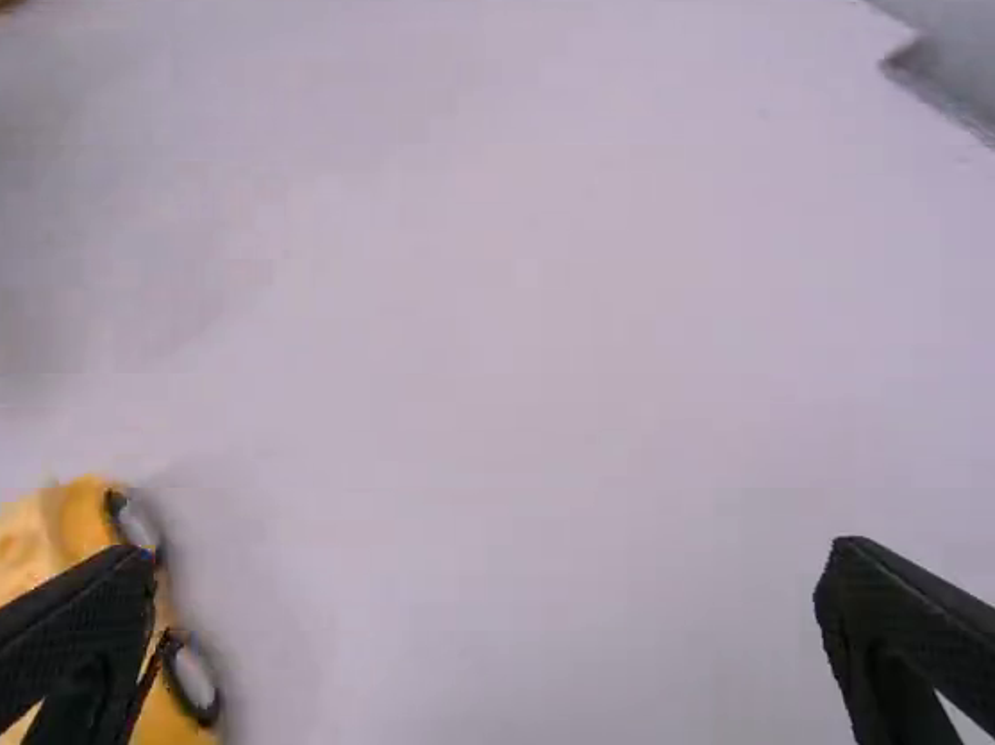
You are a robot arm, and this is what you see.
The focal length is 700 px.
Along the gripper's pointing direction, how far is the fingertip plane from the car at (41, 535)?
7.1 centimetres
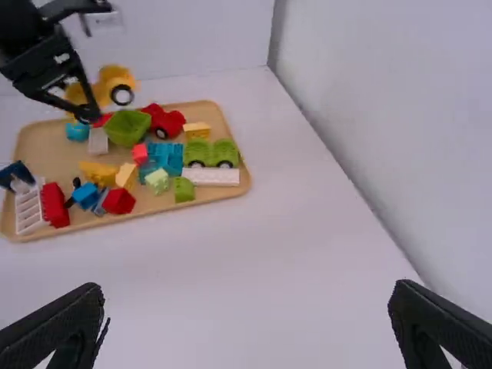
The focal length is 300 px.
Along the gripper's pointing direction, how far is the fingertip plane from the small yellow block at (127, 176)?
35.7 centimetres
